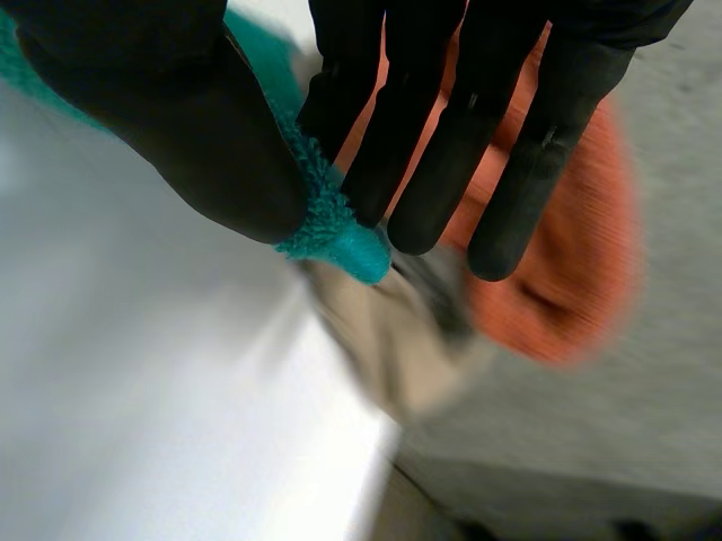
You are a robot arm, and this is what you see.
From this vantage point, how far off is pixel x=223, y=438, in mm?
189 mm
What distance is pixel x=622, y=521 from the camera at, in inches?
44.3 in
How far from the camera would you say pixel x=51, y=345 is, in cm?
14.9 cm
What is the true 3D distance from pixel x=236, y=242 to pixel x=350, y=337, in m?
0.082 m
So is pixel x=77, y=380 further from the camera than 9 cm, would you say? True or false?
true
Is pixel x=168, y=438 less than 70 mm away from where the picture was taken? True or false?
false
